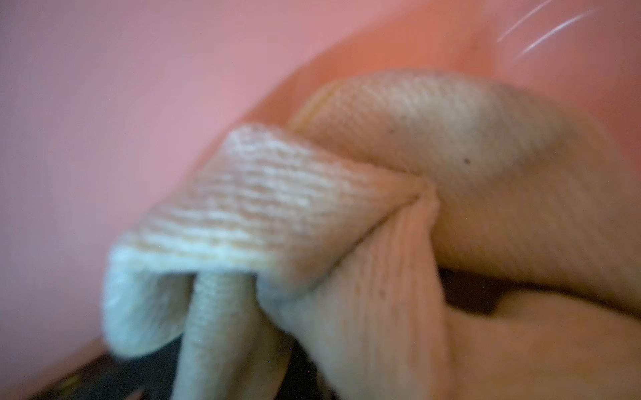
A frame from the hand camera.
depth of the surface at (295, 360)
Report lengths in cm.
7.9 cm
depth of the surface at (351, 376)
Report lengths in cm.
5.9 cm
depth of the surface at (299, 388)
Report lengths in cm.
6.8 cm
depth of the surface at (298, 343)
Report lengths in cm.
8.5 cm
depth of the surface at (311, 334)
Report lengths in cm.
6.8 cm
